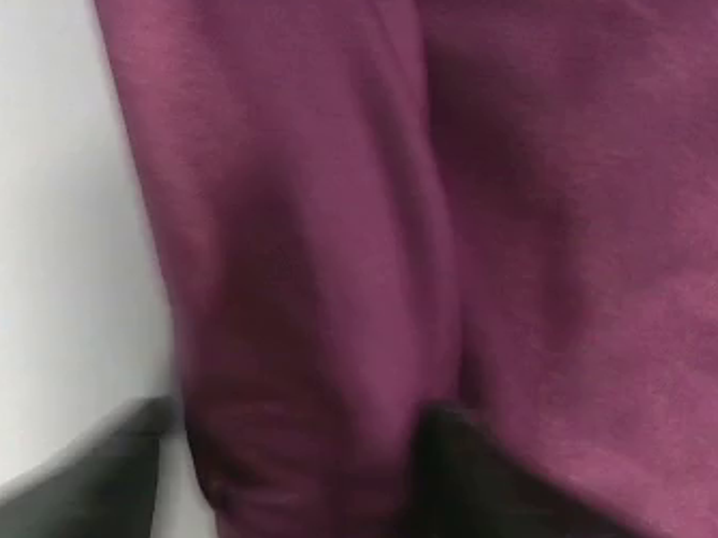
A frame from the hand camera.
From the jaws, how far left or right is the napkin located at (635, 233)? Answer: 6.2 centimetres to the right
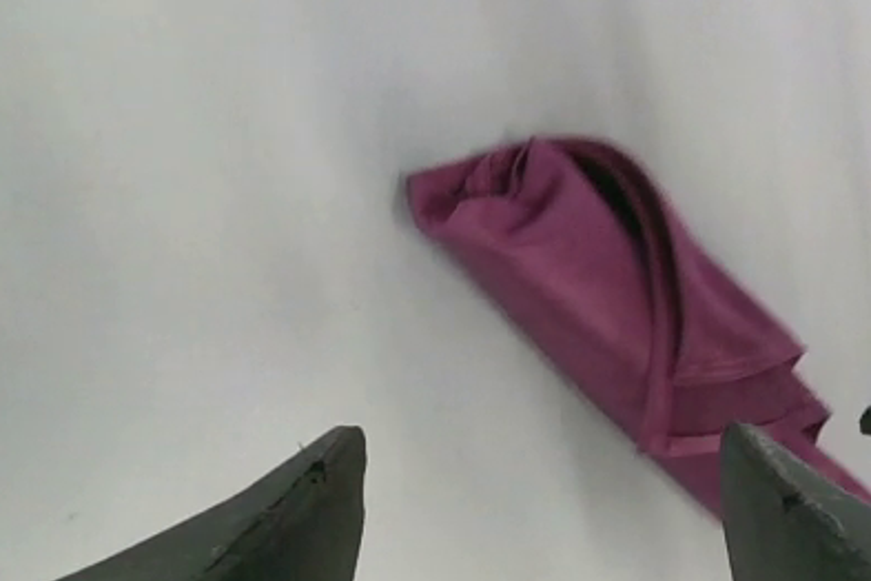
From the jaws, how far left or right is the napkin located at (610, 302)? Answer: 2.3 centimetres to the right
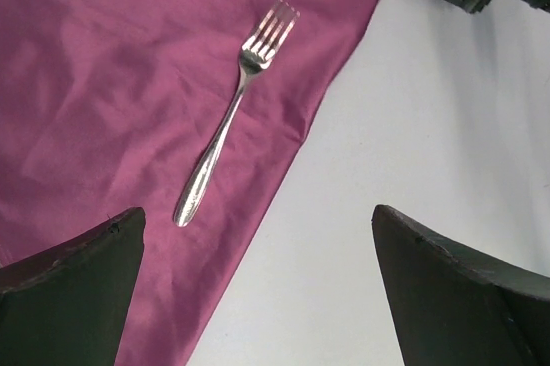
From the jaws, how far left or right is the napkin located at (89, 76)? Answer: 11.4 centimetres to the left
